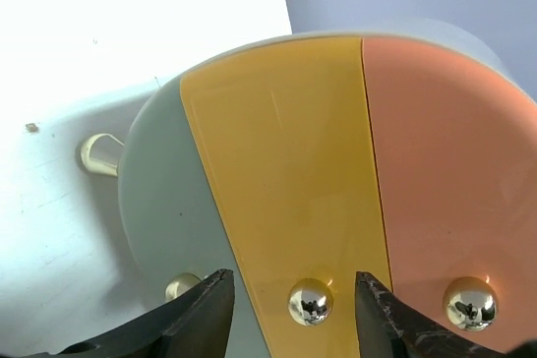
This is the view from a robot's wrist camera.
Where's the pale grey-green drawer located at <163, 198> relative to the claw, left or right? Left
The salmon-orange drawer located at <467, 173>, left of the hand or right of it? Right
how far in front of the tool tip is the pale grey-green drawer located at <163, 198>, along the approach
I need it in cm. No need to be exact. Roughly 6 centimeters
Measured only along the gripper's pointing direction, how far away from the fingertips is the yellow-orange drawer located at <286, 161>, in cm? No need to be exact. Roughly 5 centimeters
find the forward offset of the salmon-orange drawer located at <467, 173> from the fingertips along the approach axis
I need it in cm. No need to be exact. Roughly 3 centimeters
